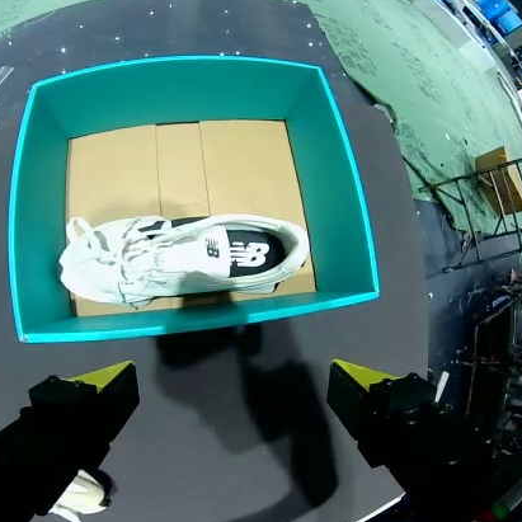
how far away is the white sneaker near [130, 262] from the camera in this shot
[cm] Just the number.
26.1
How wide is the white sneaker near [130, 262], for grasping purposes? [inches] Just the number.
2.9
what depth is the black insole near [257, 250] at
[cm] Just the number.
32.4
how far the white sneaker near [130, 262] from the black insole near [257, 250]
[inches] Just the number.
5.9
